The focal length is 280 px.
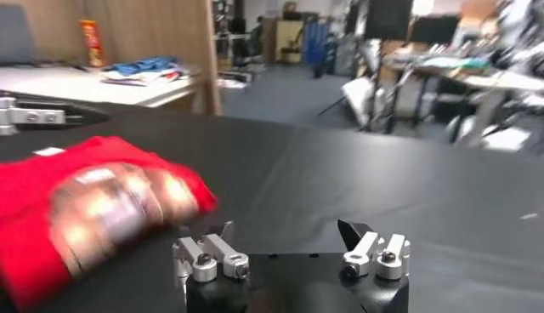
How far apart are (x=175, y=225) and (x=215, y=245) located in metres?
0.178

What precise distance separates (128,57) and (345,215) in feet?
5.185

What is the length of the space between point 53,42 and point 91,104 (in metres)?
1.064

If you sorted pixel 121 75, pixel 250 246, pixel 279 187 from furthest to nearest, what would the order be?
1. pixel 121 75
2. pixel 279 187
3. pixel 250 246

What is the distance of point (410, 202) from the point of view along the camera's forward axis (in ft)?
1.387

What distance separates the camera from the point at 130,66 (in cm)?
106.9

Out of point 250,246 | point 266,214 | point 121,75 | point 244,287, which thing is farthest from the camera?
point 121,75

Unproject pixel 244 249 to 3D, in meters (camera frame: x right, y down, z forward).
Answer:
(-0.032, 0.097, 0.310)

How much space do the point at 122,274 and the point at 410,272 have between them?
0.295 m

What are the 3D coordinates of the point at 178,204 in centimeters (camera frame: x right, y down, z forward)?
(-11.1, 5.0, 32.5)

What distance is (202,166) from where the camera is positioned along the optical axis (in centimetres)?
47.7

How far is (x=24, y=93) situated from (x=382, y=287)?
1.085 metres

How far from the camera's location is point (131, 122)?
63.6cm

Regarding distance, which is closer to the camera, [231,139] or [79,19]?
[231,139]

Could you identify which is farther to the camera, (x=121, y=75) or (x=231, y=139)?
(x=121, y=75)

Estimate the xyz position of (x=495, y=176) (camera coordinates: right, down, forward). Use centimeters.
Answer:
(41.4, 2.7, 51.8)

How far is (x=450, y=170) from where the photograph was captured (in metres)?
0.532

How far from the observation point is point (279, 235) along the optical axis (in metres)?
0.335

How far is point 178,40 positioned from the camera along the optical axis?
1.480m

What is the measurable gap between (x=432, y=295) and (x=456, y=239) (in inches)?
4.48

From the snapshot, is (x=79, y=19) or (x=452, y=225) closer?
(x=452, y=225)

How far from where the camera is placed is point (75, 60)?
1413 mm

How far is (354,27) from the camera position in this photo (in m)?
2.738
